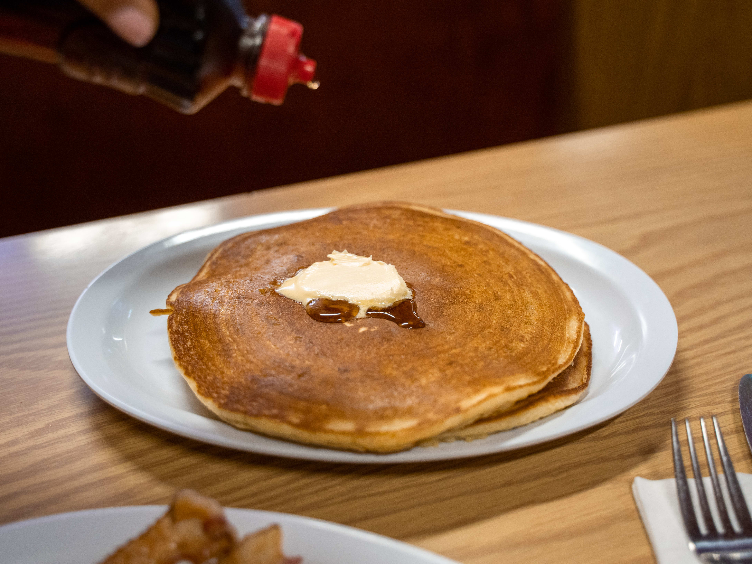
Prompt: Which is bigger in real life, the syrup drip at pixel [350, 310] or the top pancake at pixel [380, 361]?
Response: the top pancake

Prompt: What is the length of the melting butter at its widest or tallest, whichever is longer in m?
Response: approx. 0.059 m

Prompt: Based on this photo, what's the distance between the melting butter at pixel [347, 283] and the syrup drip at pixel [350, 310] in m?
Response: approx. 0.017 m

Prompt: What length does the red bottle cap have in m?
Response: approx. 0.039 m

